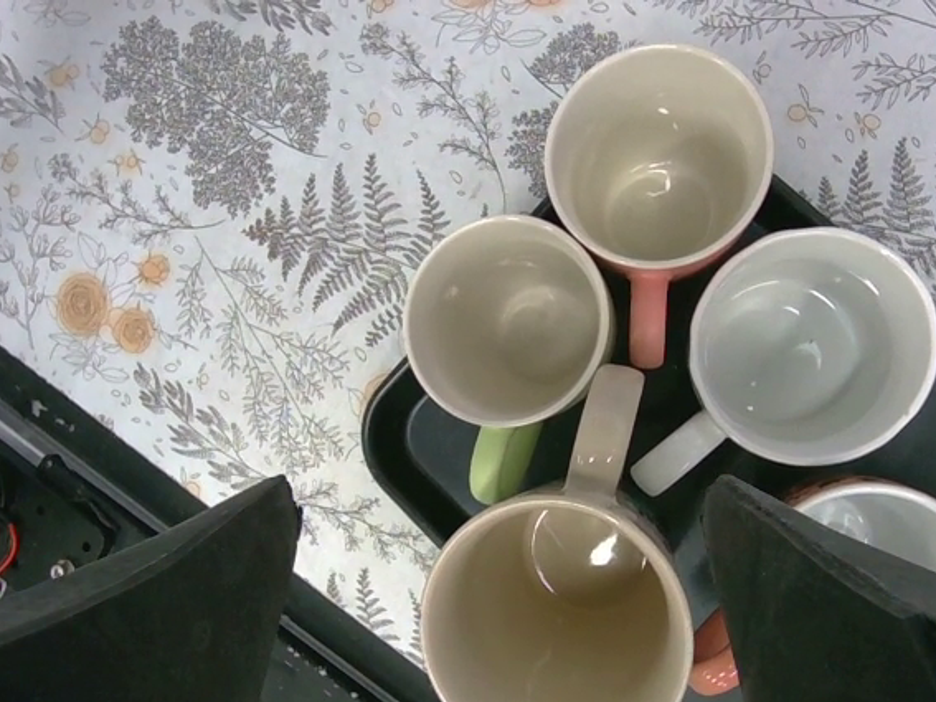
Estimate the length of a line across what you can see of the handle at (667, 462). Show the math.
True size ≈ 4.0 cm
Opposite edges: (639, 487), (714, 422)
Apparent size = √((714 − 639)² + (487 − 422)²) = 99 px
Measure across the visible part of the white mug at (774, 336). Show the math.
True size ≈ 8.5 cm
Opposite edges: (758, 241), (796, 464)
Apparent size = √((796 − 758)² + (464 − 241)²) = 226 px
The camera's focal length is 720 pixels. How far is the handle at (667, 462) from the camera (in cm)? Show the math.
Depth = focal length × true size / apparent size = 720 × 4.0 / 99 = 29.1 cm
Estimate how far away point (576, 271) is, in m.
0.307
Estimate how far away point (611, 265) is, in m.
0.273
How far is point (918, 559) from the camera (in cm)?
26.1
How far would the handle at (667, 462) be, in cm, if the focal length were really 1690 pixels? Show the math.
Depth = focal length × true size / apparent size = 1690 × 4.0 / 99 = 68.3 cm
